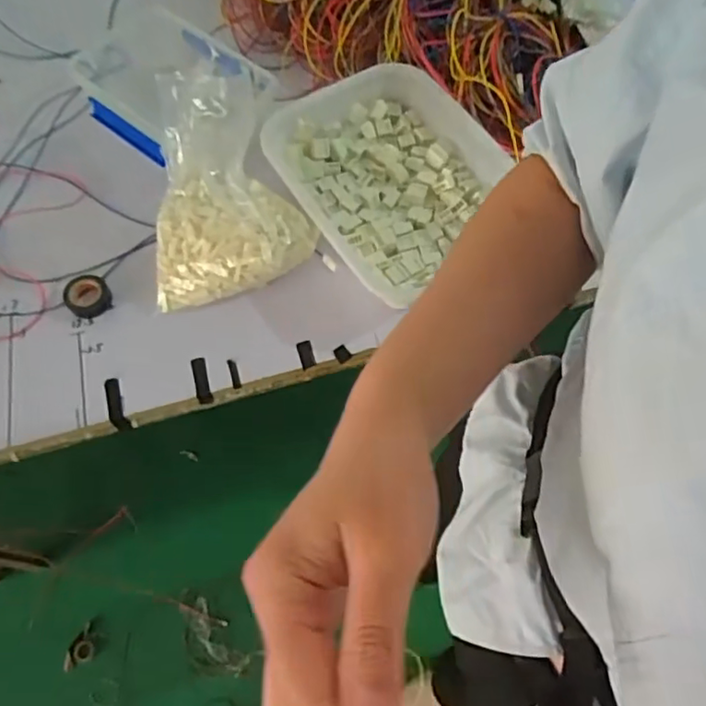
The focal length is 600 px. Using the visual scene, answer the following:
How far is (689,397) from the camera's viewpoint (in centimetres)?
19.6

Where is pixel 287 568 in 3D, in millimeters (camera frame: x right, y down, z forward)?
(-23, 74, 206)

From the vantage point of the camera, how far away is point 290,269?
715 mm

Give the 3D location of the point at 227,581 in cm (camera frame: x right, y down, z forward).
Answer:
(-27.1, 49.1, 128.7)

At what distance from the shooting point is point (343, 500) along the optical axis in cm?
21.5

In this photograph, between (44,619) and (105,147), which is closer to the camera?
(105,147)

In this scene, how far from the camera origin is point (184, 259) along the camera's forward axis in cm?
68.5

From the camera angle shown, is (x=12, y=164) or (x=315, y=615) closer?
(x=315, y=615)

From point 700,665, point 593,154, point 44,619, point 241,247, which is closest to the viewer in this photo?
point 700,665

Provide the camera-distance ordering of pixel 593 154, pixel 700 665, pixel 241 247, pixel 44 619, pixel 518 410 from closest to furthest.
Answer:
pixel 700 665 < pixel 593 154 < pixel 518 410 < pixel 241 247 < pixel 44 619

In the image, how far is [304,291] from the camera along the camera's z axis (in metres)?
0.728

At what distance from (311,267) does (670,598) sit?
0.594m

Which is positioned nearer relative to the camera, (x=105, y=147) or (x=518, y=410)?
(x=518, y=410)

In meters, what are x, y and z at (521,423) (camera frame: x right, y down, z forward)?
(0.108, 0.045, 0.383)

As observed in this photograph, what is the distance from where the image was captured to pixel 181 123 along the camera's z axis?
27.21 inches

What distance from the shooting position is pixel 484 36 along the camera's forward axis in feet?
2.519

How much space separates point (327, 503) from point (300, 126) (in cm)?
64.4

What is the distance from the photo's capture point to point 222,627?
124.9 centimetres

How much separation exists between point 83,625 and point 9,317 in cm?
79.5

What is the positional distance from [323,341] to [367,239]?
0.141 m

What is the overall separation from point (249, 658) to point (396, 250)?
93.9 cm

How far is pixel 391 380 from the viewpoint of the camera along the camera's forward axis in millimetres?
257

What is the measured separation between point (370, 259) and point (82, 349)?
0.351m
